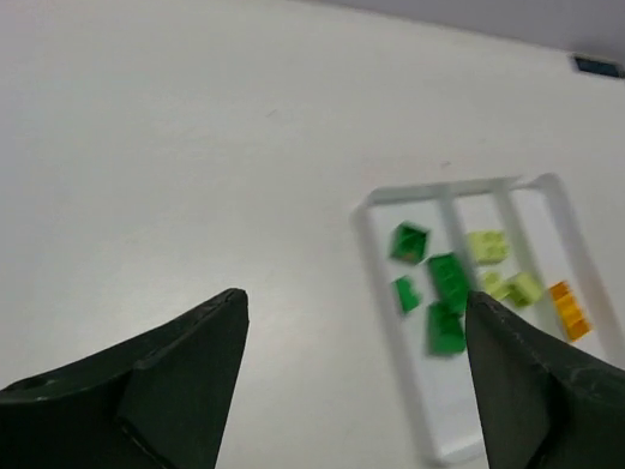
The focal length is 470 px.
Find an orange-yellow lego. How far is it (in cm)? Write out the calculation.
Pixel: (566, 310)
Edge pixels: (555, 285), (581, 336)
Span in the image = sqrt((581 - 555)**2 + (336 - 285)**2) = 57 px
True span ~ 6.3 cm
Depth = focal length * true span / span in the image = 470 * 6.3 / 57 = 51.9 cm
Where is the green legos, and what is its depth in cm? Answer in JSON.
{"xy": [449, 281], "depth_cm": 48.8}
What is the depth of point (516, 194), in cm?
59.4
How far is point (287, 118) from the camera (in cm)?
50.7
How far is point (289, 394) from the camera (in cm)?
41.1
